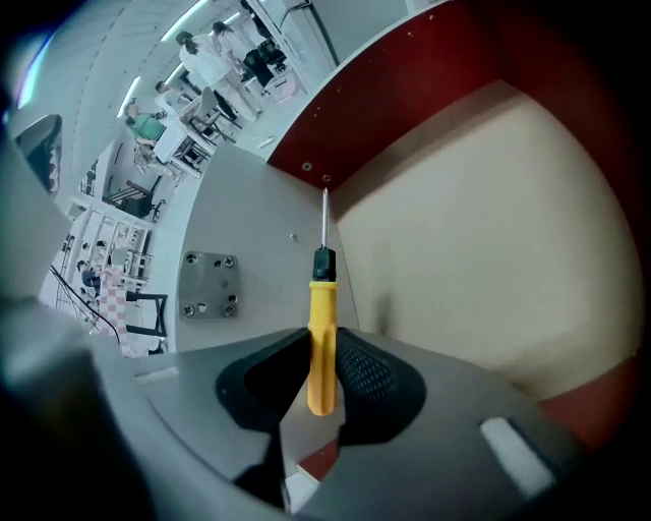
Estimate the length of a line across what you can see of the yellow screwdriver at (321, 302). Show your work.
Physical size ≈ 1.8 cm
Opposite edges: (310, 302), (336, 302)
Apparent size = 336 - 310 = 26 px
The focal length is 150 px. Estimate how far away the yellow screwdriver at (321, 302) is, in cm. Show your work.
Distance from the camera = focal length * physical size / apparent size = 150 * 1.8 / 26 = 10.4 cm
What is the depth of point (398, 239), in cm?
14.2
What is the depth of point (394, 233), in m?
0.145
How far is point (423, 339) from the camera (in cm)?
11.5
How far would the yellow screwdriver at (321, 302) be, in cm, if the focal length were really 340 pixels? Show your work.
Distance from the camera = focal length * physical size / apparent size = 340 * 1.8 / 26 = 23.5 cm
